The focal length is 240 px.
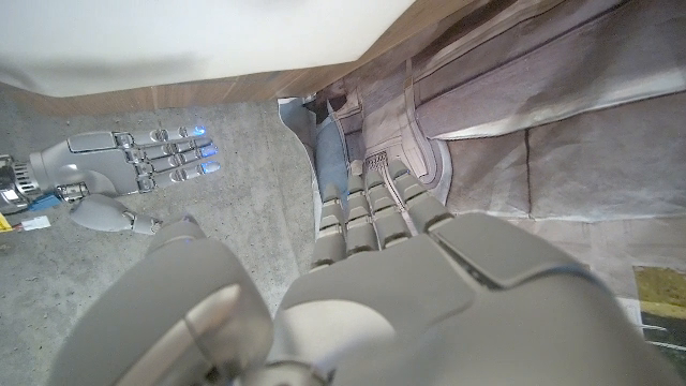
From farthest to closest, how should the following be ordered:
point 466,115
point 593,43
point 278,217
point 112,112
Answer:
point 278,217 → point 112,112 → point 466,115 → point 593,43

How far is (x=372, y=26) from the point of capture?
16.68 inches

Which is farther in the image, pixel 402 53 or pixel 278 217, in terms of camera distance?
pixel 278 217

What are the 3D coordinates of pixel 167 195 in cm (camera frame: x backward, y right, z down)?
(-73.4, -52.0, -0.8)

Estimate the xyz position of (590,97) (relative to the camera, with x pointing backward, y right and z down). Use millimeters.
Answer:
(-336, 352, -130)

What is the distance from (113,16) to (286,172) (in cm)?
67.4

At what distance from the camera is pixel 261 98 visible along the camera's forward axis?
809mm

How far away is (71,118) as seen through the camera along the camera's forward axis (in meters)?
0.602

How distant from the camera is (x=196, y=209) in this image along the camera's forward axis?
774 millimetres

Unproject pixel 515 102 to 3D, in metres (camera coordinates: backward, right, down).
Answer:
(-0.426, 0.314, -0.157)

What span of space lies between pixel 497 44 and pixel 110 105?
833 millimetres

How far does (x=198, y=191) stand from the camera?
0.773m

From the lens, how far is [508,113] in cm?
43.9

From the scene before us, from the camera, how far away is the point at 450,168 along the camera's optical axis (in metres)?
0.558

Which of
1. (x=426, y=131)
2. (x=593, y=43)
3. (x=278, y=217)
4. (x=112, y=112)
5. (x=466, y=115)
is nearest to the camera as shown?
(x=593, y=43)

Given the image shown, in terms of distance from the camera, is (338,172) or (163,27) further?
(338,172)

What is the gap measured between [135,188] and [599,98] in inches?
25.82

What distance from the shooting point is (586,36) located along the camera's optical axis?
1.116 ft

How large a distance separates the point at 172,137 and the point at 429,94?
47.7 centimetres

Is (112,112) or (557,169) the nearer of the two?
(557,169)

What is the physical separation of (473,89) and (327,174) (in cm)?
53.0

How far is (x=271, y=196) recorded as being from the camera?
2.962ft

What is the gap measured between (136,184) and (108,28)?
17.7 centimetres
